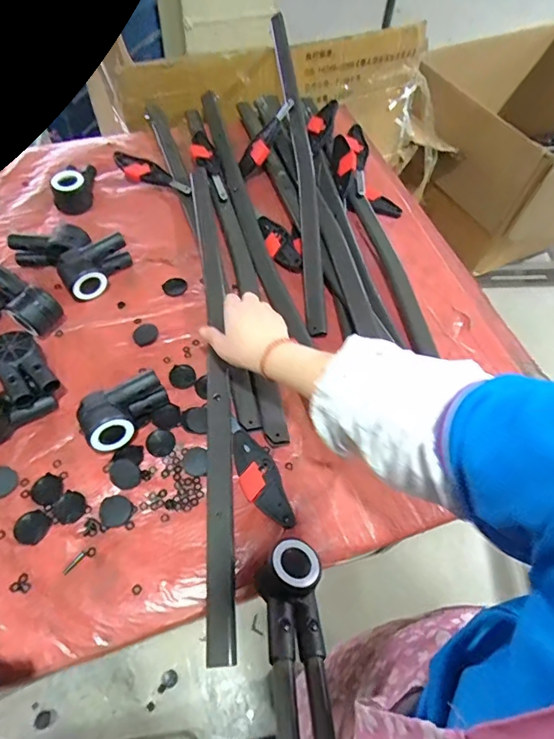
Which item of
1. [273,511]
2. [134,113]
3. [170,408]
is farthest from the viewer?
[134,113]

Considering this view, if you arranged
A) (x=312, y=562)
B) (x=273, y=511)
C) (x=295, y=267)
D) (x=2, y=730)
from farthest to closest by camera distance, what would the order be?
(x=2, y=730) > (x=295, y=267) > (x=273, y=511) > (x=312, y=562)

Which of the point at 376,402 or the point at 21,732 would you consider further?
the point at 21,732

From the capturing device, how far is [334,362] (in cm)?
43.2

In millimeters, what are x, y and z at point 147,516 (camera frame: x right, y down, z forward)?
(-146, 164, 526)

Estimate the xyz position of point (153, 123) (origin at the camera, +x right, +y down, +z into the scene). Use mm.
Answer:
(-239, -474, 904)

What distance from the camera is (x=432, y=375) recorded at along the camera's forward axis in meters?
0.40

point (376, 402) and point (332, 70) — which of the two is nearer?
point (376, 402)

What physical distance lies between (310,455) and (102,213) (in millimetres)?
536

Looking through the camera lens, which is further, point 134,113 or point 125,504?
point 134,113

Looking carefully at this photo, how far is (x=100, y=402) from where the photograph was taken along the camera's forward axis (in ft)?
1.75

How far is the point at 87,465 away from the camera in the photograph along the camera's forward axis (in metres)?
0.55

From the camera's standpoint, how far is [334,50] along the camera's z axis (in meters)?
0.97

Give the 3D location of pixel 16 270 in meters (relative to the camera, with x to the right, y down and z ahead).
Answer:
(-0.387, -0.147, 0.696)

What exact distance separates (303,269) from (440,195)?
3.923ft

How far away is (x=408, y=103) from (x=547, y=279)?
1075mm

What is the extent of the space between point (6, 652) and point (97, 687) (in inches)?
33.36

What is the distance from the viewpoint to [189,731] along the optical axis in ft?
3.46

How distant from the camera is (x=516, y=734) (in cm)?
17.6

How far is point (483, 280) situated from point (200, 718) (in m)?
1.69

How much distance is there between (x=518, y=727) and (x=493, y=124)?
5.026ft

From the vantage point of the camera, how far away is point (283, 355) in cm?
48.8

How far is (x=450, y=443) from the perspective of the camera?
1.043ft
